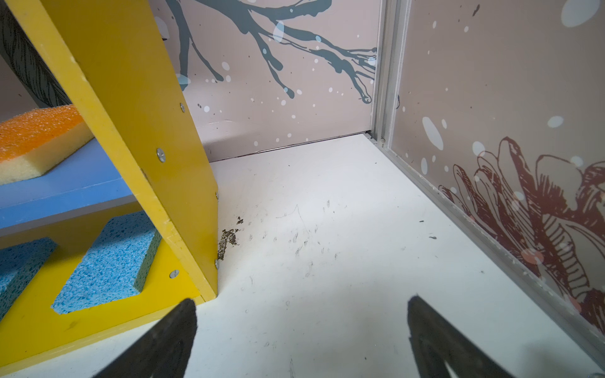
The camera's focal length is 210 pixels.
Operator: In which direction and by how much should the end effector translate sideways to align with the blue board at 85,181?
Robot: Looks like 135mm to the left.
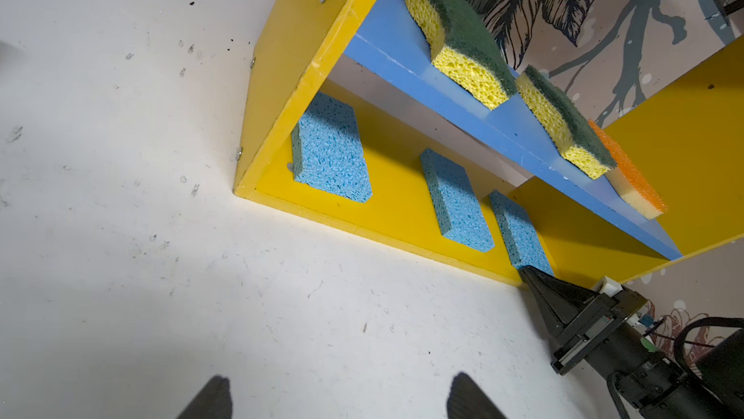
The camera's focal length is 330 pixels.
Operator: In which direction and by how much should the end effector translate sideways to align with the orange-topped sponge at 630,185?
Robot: Looks like 320mm to the right.
